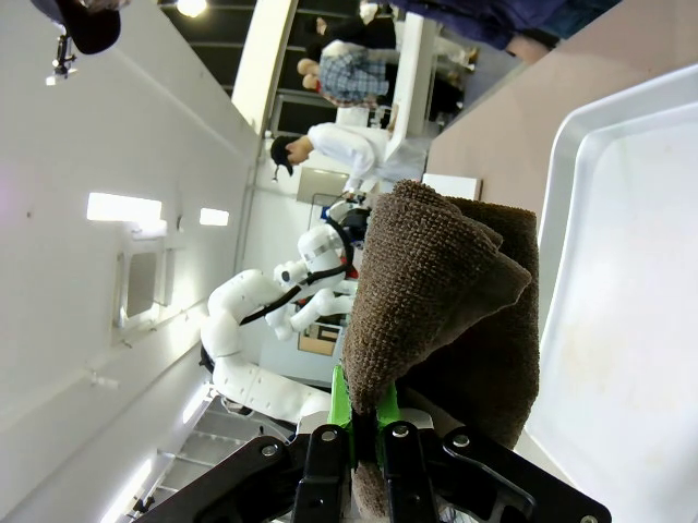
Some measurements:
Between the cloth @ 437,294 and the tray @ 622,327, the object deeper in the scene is the tray.
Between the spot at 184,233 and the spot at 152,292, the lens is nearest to the spot at 152,292.
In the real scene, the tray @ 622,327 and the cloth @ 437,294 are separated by 262 mm, point to point.
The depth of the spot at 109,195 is 2323 mm.
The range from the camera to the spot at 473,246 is 106 mm.
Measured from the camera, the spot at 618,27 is 278 mm away.
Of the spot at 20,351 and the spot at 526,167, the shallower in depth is the spot at 526,167.
